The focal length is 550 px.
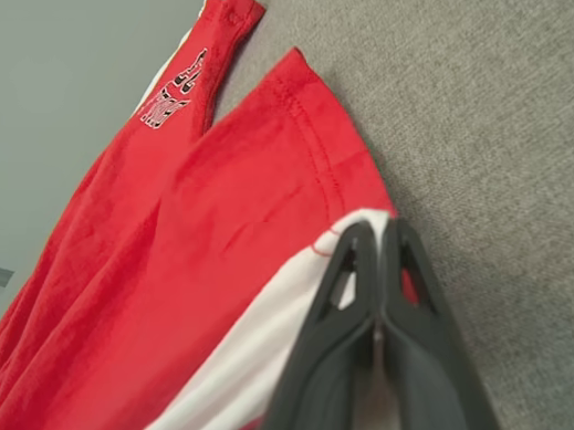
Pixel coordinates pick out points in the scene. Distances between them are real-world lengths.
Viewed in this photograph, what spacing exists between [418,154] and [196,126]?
143 mm

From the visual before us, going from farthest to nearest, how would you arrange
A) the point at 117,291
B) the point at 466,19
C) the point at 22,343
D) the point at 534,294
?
the point at 22,343 > the point at 117,291 > the point at 466,19 > the point at 534,294

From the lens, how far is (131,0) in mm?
709

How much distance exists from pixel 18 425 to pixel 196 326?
0.136m

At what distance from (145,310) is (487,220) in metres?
0.147

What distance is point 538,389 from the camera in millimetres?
109

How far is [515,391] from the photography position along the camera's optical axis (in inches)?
4.43

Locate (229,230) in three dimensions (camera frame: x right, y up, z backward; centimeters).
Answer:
(-2.0, -0.5, -19.8)

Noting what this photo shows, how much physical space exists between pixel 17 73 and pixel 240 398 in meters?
0.787

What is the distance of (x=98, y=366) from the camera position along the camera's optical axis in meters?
0.246

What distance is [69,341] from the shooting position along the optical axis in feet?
0.864

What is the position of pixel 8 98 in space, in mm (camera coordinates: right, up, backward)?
(-399, 169, -834)

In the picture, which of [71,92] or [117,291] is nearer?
[117,291]

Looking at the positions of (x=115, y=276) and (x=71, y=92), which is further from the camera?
(x=71, y=92)

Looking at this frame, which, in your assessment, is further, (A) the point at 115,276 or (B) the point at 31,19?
(B) the point at 31,19

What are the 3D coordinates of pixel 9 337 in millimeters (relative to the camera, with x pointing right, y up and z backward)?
(-164, -73, -350)

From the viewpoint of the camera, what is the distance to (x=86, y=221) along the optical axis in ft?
1.039

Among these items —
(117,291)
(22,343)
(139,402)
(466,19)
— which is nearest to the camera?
(466,19)

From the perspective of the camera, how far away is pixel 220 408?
144mm

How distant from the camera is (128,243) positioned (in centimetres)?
25.6

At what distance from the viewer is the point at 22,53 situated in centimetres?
77.2

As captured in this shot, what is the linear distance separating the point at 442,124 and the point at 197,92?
16.3 centimetres

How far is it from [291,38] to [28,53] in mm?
645
